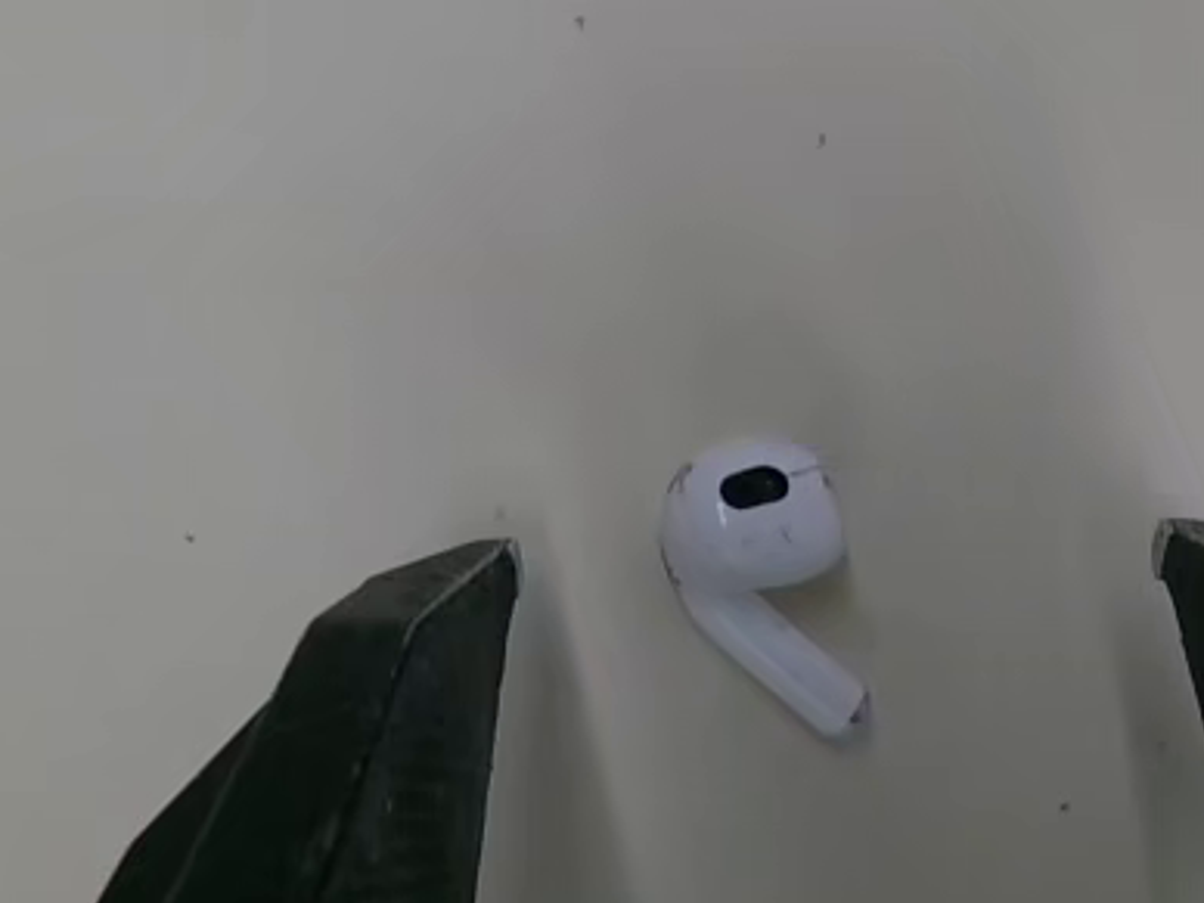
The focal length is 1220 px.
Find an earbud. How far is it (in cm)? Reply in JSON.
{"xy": [752, 522], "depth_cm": 10.8}
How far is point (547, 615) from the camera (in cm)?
11.0
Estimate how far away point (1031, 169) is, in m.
0.117
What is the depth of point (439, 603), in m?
0.085
